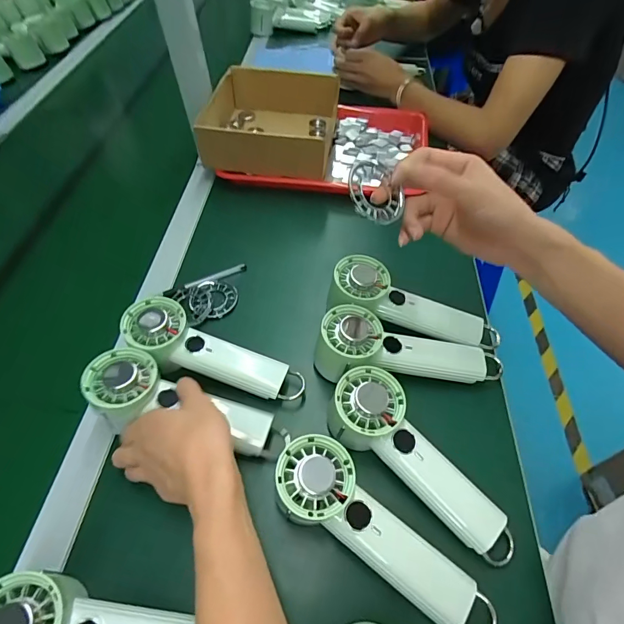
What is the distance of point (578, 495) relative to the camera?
115.4 cm

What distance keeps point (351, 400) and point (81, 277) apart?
762 millimetres

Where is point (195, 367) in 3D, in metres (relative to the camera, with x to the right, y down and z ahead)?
(-0.121, 0.058, 0.413)

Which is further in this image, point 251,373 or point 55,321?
point 55,321

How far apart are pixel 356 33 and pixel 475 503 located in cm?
82.0

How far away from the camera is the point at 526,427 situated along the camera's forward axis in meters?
1.26

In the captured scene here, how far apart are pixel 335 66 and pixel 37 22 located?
0.71 metres

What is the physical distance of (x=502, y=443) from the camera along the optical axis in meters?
0.40

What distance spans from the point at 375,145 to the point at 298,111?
0.523 ft

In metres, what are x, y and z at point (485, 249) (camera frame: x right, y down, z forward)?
(0.161, -0.058, 0.366)

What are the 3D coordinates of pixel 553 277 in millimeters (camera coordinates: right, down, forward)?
(218, -31, 357)

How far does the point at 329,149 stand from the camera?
68.8cm

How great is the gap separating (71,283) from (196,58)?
550mm

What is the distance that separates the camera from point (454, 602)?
299mm

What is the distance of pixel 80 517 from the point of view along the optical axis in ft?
1.16

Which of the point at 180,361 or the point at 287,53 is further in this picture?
the point at 287,53

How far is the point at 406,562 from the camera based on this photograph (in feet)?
1.01

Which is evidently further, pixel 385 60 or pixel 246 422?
pixel 385 60

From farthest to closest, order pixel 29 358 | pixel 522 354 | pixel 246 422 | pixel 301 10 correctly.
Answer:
pixel 522 354, pixel 301 10, pixel 29 358, pixel 246 422

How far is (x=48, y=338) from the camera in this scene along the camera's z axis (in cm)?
86.7

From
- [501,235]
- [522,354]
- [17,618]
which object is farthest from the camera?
[522,354]

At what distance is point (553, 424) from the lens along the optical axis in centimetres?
123.8

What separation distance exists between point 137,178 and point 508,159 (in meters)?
0.83
